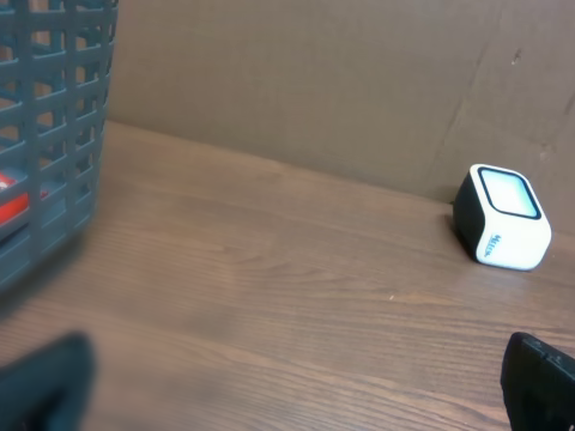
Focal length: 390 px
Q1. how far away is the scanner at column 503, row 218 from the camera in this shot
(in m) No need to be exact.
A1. The distance between the lens and the scanner at column 503, row 218 is 0.46 metres.

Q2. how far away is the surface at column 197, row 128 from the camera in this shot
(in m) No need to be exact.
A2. The surface at column 197, row 128 appears at a camera distance of 0.64 metres.

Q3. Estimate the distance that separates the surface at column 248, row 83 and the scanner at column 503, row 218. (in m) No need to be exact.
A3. The straight-line distance between the surface at column 248, row 83 and the scanner at column 503, row 218 is 0.40 metres.

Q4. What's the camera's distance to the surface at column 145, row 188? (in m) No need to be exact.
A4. Looking through the camera, the surface at column 145, row 188 is about 0.47 metres away.

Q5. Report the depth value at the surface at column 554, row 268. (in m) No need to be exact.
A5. Seen from the camera, the surface at column 554, row 268 lies at a depth of 0.51 metres.

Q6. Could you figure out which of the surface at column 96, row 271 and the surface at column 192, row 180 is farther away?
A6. Between the surface at column 96, row 271 and the surface at column 192, row 180, the more distant from the lens is the surface at column 192, row 180.

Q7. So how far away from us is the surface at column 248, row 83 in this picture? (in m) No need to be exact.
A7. From where the picture was taken, the surface at column 248, row 83 is about 0.59 metres away.

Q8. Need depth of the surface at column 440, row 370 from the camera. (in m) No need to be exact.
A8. From where the picture was taken, the surface at column 440, row 370 is about 0.32 metres away.

